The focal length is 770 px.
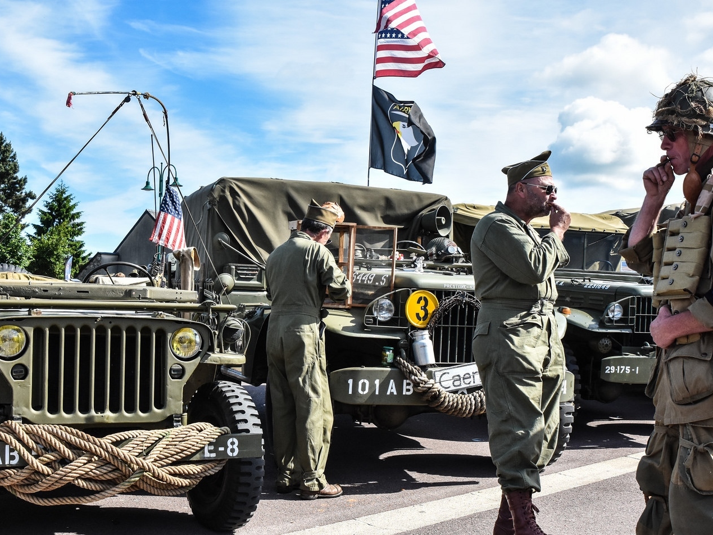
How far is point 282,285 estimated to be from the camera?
17.5ft

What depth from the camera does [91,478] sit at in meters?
3.75

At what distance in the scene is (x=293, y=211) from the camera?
317 inches

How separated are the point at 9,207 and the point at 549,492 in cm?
5613

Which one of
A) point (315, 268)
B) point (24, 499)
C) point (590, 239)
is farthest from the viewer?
point (590, 239)

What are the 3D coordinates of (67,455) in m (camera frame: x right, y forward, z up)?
(-1.42, 3.73, -0.92)

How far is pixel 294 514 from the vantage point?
15.4ft

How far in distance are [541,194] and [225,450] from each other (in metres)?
2.16

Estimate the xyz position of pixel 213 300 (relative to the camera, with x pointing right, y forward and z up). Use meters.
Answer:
(-0.90, 4.81, -0.21)

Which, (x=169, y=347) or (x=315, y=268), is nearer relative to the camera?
(x=169, y=347)

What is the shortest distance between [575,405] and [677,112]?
4.96 m

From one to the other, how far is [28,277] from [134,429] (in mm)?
4104

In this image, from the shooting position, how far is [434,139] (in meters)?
11.3

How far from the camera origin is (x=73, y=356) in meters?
4.11

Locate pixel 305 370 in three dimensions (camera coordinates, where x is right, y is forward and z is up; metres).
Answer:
(-0.35, 5.24, -0.70)

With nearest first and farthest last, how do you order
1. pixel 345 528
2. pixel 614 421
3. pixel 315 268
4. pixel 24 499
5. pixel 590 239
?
pixel 24 499 < pixel 345 528 < pixel 315 268 < pixel 614 421 < pixel 590 239

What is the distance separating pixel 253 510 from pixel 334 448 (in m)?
2.69

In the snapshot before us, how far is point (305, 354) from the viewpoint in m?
5.24

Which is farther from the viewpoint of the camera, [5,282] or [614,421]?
[614,421]

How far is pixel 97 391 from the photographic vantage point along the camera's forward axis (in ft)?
13.8

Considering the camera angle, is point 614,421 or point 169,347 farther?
point 614,421

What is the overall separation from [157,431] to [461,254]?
4495mm

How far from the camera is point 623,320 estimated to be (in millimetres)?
7582
